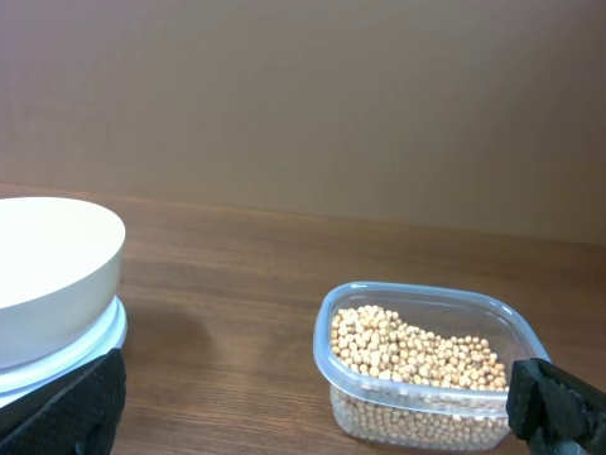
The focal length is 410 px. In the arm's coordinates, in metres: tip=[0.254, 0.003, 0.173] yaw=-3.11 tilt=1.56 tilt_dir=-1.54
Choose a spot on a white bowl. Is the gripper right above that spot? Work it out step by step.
White bowl: at (23, 252)
Where the gripper would land: below the image
Offset right in the image ≈ -0.255 m
Offset up in the image ≈ 0.238 m
Image right, in the arm's axes = (cos(yaw), sin(yaw)) = (cos(-3.11), sin(-3.11)) = (-1.000, -0.032)
Image up, in the arm's axes = (-sin(yaw), cos(yaw)) = (0.032, -1.000)
Move = offset right × image right + offset up × image up = -0.255 × (-1.000, -0.032) + 0.238 × (0.032, -1.000) = (0.263, -0.230) m
Target = tip + move = (0.254, 0.003) + (0.263, -0.230) = (0.517, -0.227) m
Length of the move = √(0.263² + (-0.230)²) = 0.349 m
Lined up (within 0.02 m)? 0.349 ≥ 0.02, so no
